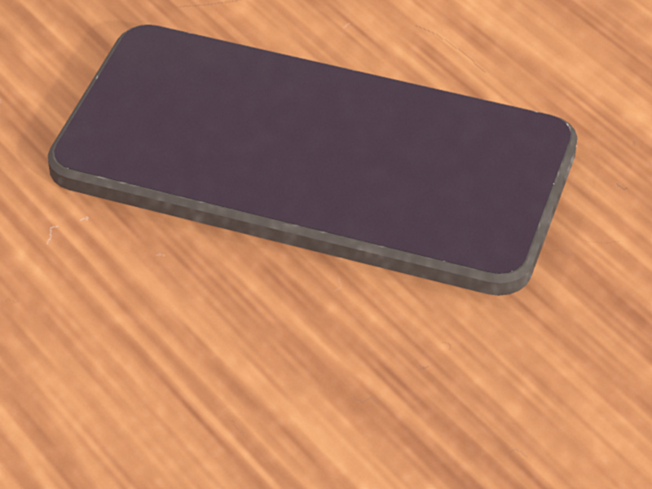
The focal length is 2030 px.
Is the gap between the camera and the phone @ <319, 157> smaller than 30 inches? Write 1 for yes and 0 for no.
1
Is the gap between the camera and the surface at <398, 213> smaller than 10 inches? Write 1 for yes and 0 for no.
0
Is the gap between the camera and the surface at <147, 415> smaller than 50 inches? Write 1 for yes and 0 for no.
1
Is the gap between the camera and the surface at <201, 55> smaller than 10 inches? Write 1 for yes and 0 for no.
0
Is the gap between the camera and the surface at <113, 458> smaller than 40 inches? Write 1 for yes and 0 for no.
1
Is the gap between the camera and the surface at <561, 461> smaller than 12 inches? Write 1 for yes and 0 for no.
0
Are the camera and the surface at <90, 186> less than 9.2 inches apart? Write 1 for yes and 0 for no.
0
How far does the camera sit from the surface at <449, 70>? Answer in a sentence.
The camera is separated from the surface at <449, 70> by 23.9 inches.
